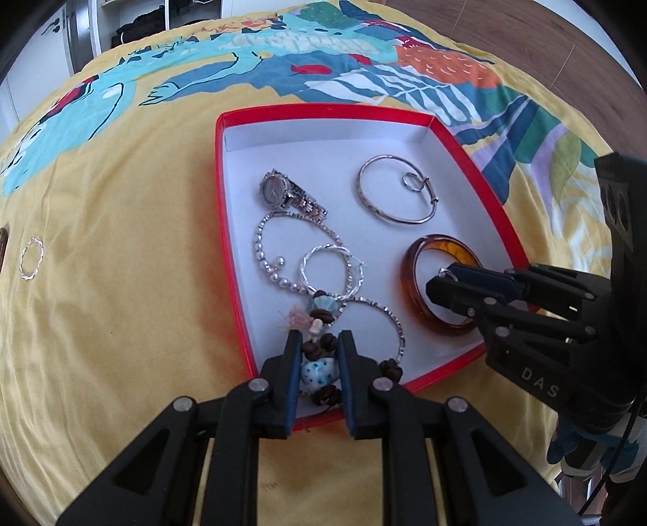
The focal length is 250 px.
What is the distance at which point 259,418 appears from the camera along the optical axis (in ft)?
0.21

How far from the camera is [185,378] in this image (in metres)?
0.11

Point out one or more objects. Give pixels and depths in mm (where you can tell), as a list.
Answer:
- beaded bracelet (320, 366)
- yellow bedspread (121, 283): 121 mm
- silver wristwatch (283, 194): 160 mm
- thin silver hoop (31, 258)
- pearl strand (269, 269)
- red box (220, 170): 128 mm

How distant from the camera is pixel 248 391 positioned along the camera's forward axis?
2.83 inches

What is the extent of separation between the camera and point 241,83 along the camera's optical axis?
0.749ft

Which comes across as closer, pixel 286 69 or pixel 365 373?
pixel 365 373

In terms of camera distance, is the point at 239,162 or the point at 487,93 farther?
the point at 487,93

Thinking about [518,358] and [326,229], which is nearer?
[518,358]

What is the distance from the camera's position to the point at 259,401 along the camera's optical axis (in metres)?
0.07

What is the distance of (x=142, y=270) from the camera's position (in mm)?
127

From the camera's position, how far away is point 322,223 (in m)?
0.16

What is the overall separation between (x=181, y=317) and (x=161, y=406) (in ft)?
0.17

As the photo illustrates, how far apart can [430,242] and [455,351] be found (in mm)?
78

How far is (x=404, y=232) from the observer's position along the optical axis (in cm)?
17.4

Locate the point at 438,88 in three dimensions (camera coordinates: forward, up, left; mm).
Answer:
(324, 339, -218)

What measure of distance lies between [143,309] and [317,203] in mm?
132

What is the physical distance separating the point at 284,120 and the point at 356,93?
14.5 cm

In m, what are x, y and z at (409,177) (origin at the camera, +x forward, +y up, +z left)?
(0.201, 0.086, -0.079)
